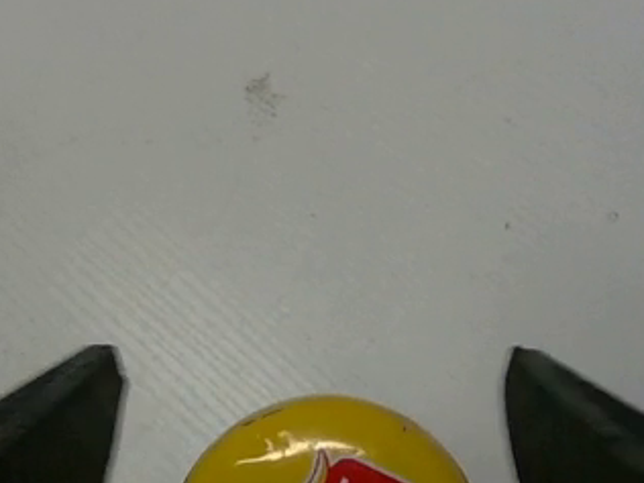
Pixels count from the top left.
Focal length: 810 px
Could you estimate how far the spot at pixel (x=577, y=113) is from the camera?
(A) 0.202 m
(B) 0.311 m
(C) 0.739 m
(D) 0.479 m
B
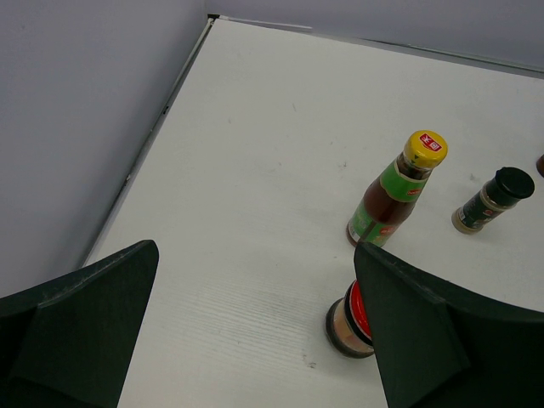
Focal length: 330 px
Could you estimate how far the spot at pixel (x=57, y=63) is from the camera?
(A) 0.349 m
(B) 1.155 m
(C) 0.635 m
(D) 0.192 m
A
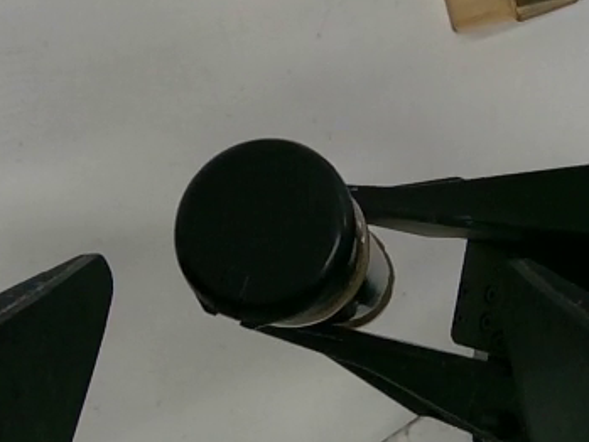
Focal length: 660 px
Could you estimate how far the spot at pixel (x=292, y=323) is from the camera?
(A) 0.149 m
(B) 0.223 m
A
